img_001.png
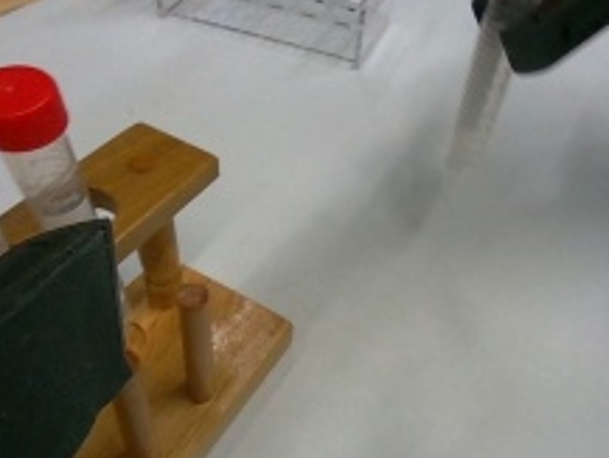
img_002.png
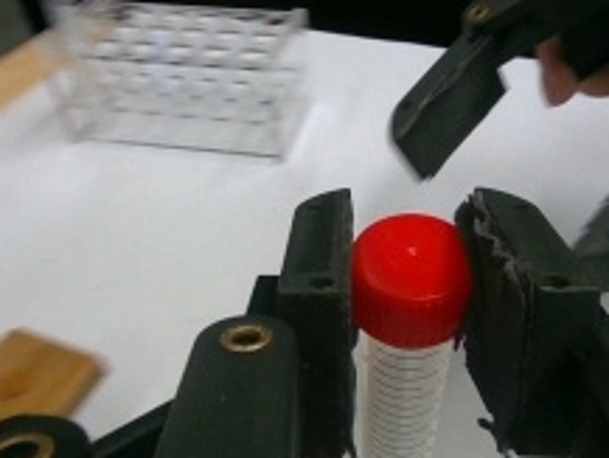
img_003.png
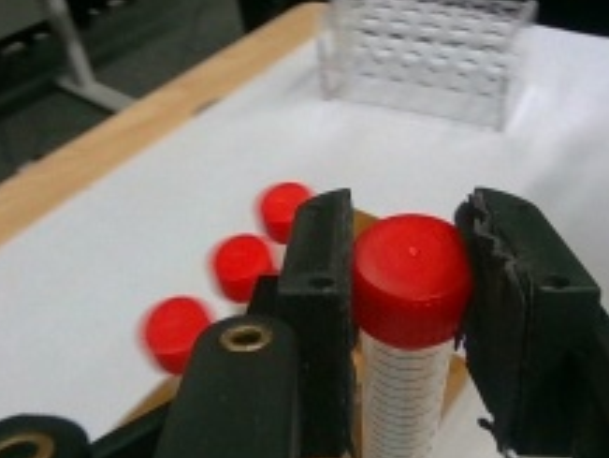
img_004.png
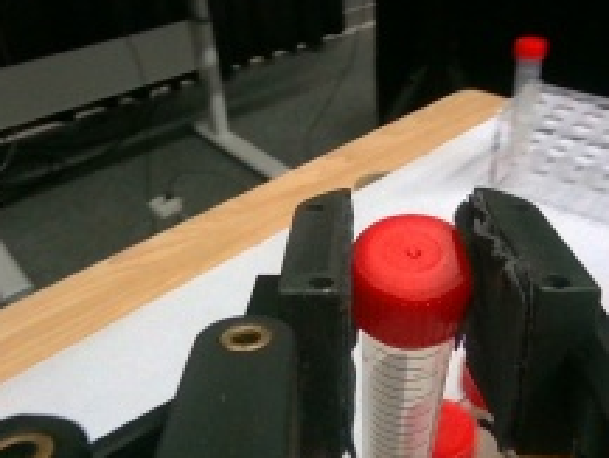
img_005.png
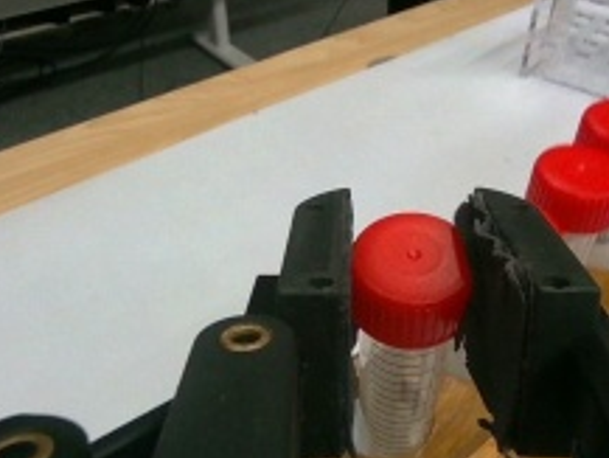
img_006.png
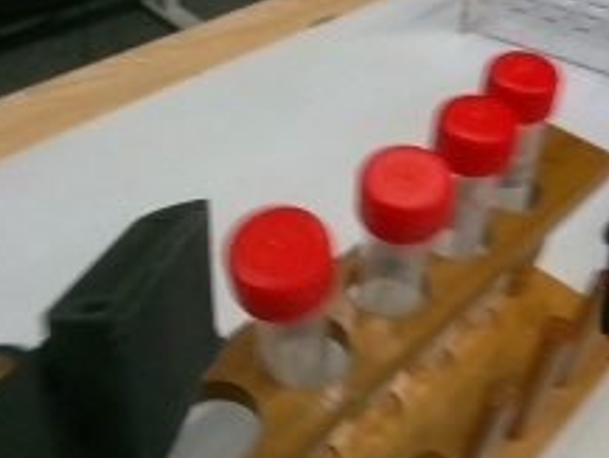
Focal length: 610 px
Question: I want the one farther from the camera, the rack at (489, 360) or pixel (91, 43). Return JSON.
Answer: {"estimate": "pixel (91, 43)"}

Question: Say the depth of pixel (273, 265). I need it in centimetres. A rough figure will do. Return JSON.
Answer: {"estimate_cm": 12}

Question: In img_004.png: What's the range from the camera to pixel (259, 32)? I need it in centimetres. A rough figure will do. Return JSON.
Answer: {"estimate_cm": 248}

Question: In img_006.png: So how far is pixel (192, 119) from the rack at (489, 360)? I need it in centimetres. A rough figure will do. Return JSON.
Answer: {"estimate_cm": 23}

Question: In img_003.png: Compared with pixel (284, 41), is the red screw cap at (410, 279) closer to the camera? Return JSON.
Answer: {"estimate": true}

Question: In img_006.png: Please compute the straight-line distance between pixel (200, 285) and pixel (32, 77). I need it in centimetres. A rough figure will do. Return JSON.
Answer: {"estimate_cm": 171}

